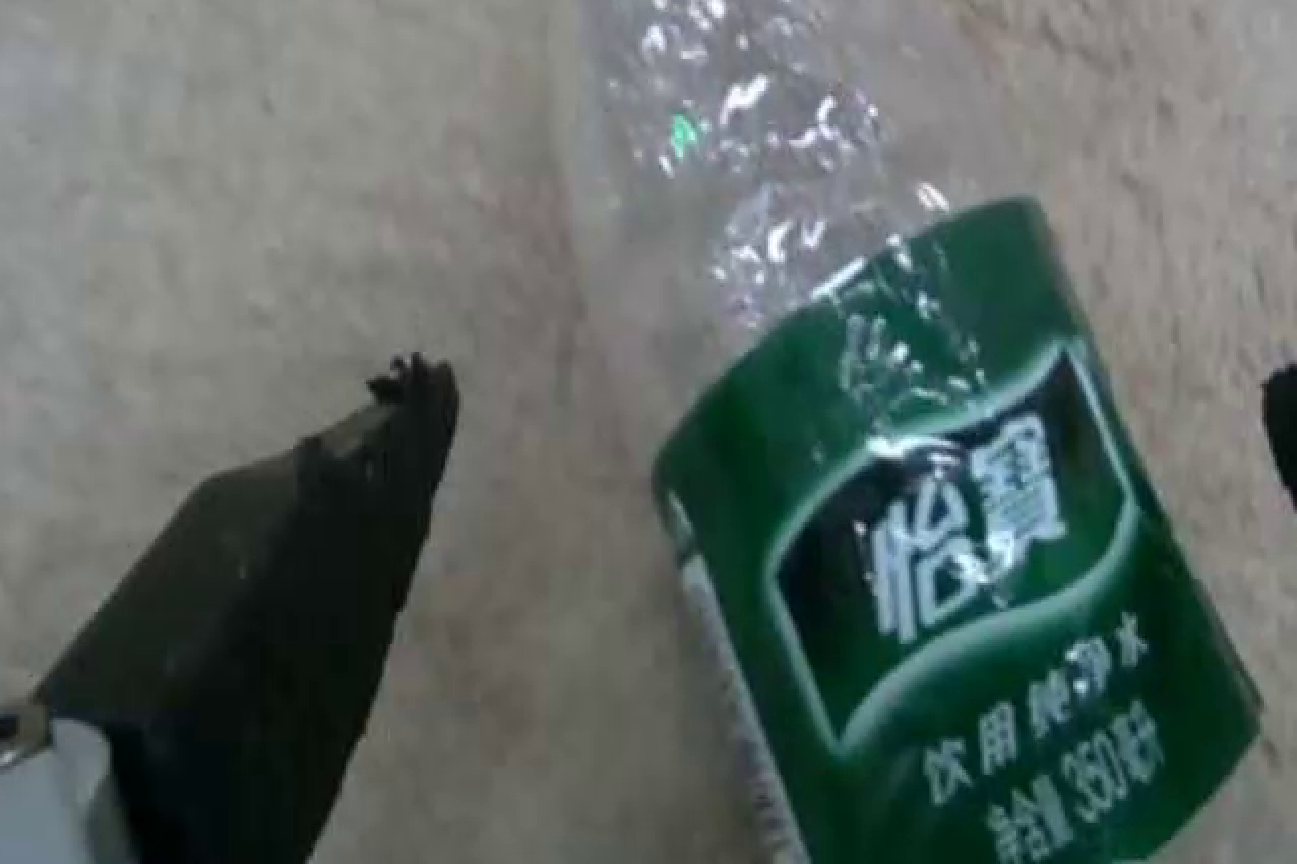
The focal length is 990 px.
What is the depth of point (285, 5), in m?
0.154
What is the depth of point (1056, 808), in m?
0.094
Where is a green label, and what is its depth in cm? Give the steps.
Location: (986, 682)
Opposite edges: (733, 697), (1158, 508)
Size in the image = √((1158 - 733)² + (697 - 508)²) = 465 px
Real size ≈ 4.8 cm
Depth = focal length × real size / size in the image = 990 × 4.8 / 465 = 10.2 cm
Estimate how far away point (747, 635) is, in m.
0.104
